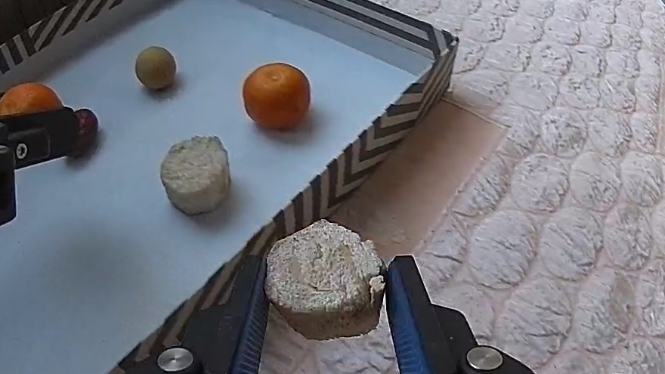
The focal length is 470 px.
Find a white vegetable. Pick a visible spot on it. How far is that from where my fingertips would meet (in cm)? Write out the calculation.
Where the fingertips would meet: at (322, 281), depth ≈ 12.9 cm
White vegetable: at (321, 272), depth ≈ 11.5 cm
Ahead = object depth - fingertip depth = 11.5 - 12.9 = -1.4 cm
Right of the fingertips ≈ 0.0 cm
Down from the fingertips ≈ -0.6 cm
Distance = sqrt(ahead^2 + right^2 + down^2) = sqrt((-1.4)^2 + 0.0^2 + (-0.6)^2) = 1.5 cm
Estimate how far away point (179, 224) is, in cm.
19.9
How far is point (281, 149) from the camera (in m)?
0.230
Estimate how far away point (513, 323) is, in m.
0.166
